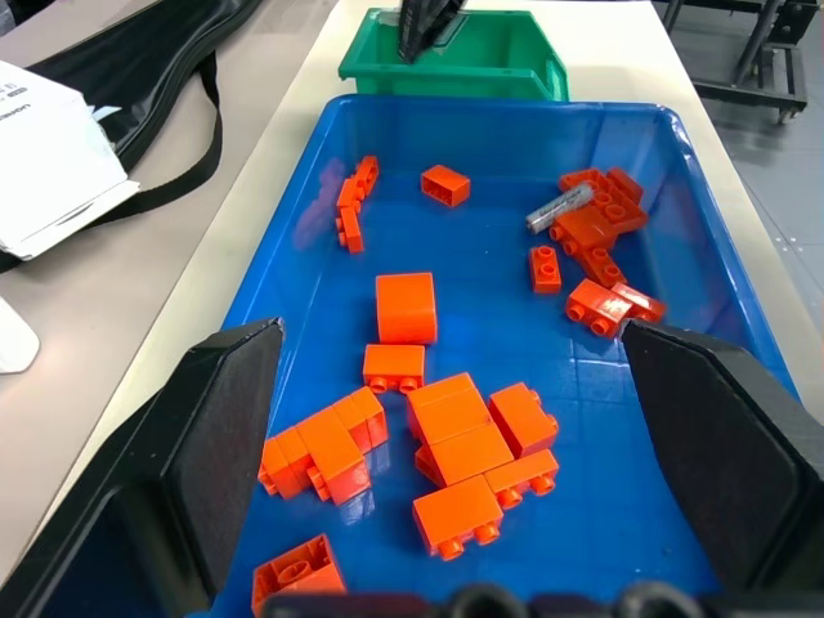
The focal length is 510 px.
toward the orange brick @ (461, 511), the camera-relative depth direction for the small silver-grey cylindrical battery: closer
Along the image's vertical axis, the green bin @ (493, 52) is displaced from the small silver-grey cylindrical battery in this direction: up.
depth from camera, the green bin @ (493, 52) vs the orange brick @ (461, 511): farther
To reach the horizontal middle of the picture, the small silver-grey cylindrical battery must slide left.
